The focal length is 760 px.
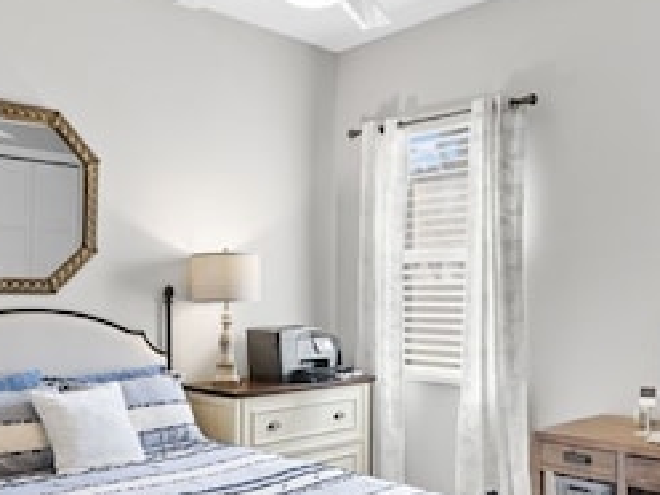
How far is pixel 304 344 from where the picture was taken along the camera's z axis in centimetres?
419

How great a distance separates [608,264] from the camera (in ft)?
11.5

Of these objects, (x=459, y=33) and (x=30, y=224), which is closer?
(x=30, y=224)

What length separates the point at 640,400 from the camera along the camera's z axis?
10.4 ft

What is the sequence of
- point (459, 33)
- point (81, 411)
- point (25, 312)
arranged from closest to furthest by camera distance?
point (81, 411), point (25, 312), point (459, 33)

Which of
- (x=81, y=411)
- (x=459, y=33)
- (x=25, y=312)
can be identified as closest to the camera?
(x=81, y=411)

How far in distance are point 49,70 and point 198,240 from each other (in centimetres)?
112

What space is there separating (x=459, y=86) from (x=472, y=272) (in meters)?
1.05

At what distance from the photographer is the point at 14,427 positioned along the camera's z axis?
287 centimetres

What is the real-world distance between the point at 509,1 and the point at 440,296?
1.58 meters

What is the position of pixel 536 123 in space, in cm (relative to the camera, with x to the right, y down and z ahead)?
(103, -60, 385)

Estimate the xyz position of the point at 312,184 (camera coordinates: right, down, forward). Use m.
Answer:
(-0.11, -0.37, 4.83)

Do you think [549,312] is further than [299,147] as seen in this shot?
No

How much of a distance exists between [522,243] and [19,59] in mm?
2532

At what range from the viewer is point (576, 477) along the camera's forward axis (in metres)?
2.94

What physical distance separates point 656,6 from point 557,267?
123 cm

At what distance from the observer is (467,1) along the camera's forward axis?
414 cm

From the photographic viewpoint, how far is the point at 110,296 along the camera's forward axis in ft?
12.6

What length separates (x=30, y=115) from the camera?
3.56 metres

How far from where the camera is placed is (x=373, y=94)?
469 centimetres

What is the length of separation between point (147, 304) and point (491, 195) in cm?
185

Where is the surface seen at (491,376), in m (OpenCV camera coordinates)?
(0.82, 0.66, 3.80)
